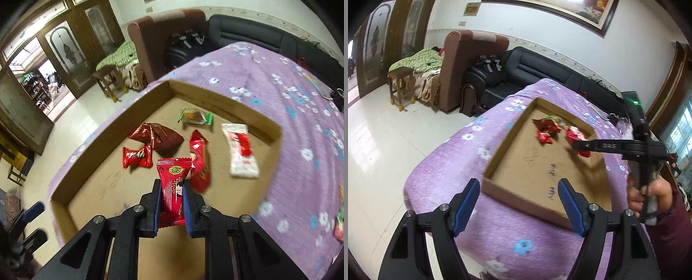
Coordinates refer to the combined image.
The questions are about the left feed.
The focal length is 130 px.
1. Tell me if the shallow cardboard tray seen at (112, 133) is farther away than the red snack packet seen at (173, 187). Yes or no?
yes
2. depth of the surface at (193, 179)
5.2 inches or so.
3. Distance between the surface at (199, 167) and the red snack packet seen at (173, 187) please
They're about 1.5 inches apart.
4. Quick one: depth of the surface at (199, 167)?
About 5.3 inches from the camera.
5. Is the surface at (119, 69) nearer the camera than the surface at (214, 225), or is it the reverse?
The closer one is the surface at (214, 225).
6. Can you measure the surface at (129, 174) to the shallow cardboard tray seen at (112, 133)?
It's about 2.8 inches.
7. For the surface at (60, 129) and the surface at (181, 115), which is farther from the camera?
Farther: the surface at (60, 129)
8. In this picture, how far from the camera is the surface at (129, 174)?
Roughly 6.7 inches.
